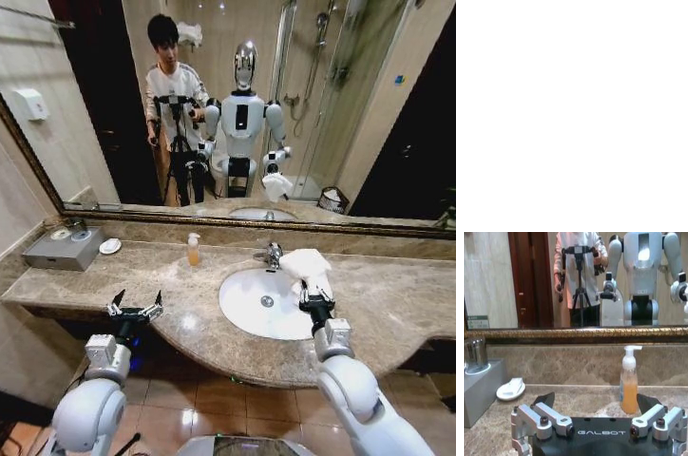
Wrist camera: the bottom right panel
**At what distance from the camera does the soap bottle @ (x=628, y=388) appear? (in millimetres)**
509 mm.

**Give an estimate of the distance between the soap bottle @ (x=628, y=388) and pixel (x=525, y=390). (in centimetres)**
38.8 cm.

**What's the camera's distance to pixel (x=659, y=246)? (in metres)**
1.169 m.

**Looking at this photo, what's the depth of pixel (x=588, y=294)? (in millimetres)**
1627 mm.

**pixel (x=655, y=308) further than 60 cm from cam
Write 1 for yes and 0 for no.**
1

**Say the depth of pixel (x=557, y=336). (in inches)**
25.5 in.

